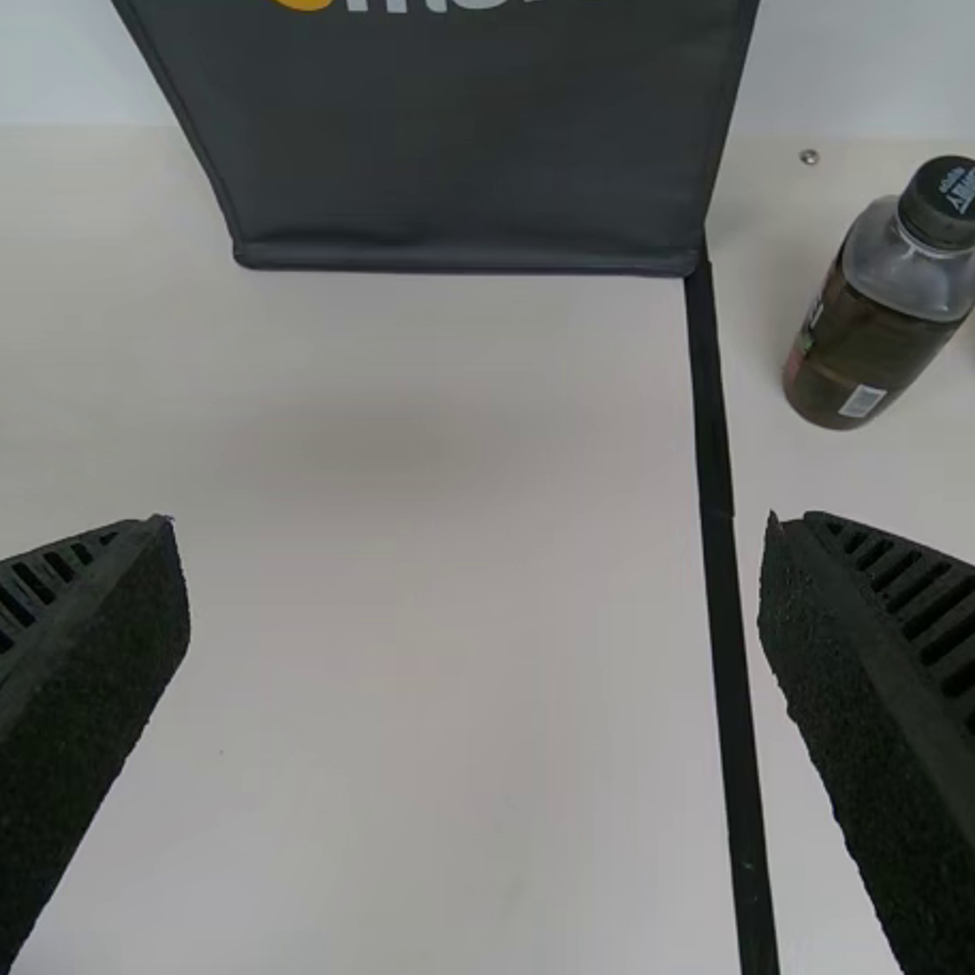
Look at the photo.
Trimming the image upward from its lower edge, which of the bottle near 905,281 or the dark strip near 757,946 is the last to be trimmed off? The bottle.
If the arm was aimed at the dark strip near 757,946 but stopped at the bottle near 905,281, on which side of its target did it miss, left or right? Right.
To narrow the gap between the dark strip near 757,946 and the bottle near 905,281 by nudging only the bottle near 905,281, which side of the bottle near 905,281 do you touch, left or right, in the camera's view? Right.
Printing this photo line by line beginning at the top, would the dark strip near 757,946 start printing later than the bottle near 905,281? Yes.
